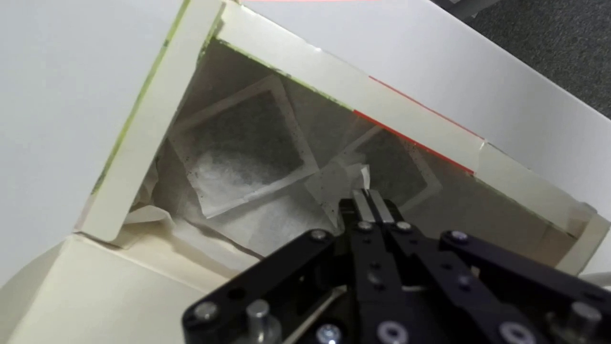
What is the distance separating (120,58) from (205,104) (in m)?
0.11

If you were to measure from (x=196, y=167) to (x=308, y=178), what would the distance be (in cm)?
7.1

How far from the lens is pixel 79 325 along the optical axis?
0.16 m

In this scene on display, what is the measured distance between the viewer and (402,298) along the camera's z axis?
0.09 metres

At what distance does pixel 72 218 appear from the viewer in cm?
28.5

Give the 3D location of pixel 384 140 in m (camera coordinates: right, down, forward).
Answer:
(0.053, -0.022, 0.234)

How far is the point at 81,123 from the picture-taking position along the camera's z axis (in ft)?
0.90

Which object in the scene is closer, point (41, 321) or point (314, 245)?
point (314, 245)

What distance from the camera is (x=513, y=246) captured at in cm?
23.9

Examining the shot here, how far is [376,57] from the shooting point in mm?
290

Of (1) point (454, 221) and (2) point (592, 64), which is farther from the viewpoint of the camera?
(2) point (592, 64)

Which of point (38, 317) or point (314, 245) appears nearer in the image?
point (314, 245)

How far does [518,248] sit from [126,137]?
0.812 ft

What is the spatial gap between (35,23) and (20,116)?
71 millimetres

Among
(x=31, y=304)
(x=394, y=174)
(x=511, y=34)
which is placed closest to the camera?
(x=31, y=304)

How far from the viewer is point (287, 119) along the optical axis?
0.22 m

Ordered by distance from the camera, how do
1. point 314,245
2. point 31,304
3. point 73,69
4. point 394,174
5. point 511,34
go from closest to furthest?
1. point 314,245
2. point 31,304
3. point 394,174
4. point 73,69
5. point 511,34

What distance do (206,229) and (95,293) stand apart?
2.95 inches

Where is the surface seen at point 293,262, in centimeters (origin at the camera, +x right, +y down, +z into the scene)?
(-0.4, 2.7, 10.7)

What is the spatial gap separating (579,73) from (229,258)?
5.452ft

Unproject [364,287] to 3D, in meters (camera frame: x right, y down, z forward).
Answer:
(0.015, 0.030, 0.091)

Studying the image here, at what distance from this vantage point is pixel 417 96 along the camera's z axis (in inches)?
11.75

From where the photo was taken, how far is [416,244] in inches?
4.71
